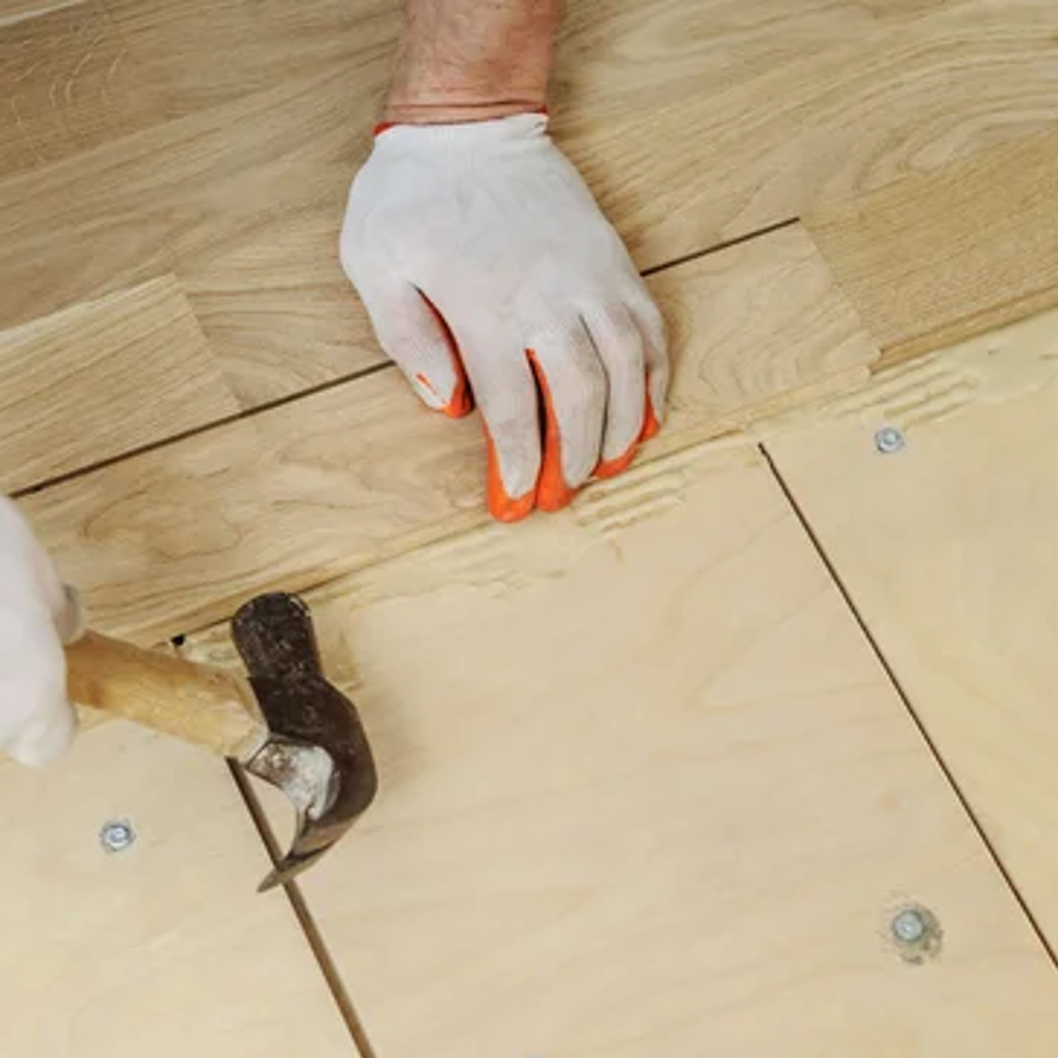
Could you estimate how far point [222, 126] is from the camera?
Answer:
about 107.5 cm
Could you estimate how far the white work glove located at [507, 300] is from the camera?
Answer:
about 101.1 cm
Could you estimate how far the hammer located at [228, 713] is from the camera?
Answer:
about 87.7 cm
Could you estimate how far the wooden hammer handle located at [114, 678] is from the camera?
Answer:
about 86.0 cm
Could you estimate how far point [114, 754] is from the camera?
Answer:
about 96.7 cm
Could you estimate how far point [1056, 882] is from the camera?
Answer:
about 94.4 cm
